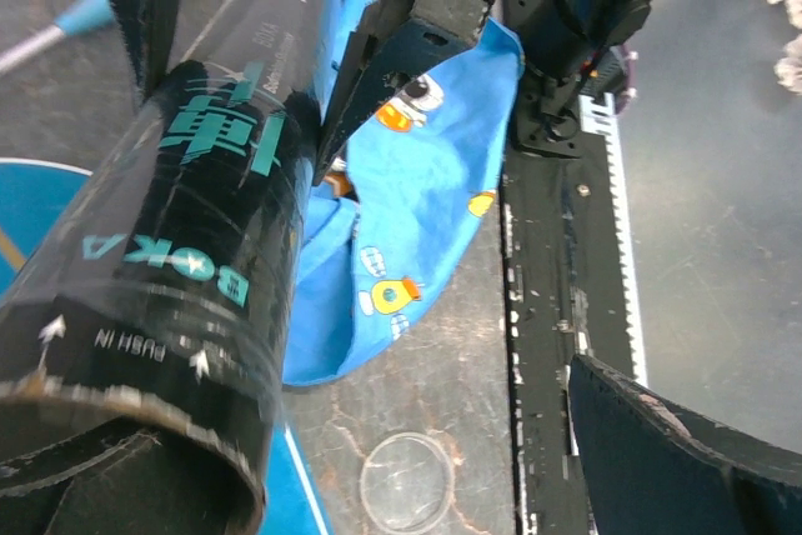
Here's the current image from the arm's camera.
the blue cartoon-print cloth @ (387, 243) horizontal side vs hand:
Left.
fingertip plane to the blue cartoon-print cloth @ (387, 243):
18.3 cm.
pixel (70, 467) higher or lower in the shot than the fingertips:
Lower.
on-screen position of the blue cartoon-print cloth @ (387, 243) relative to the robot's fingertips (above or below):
Above.
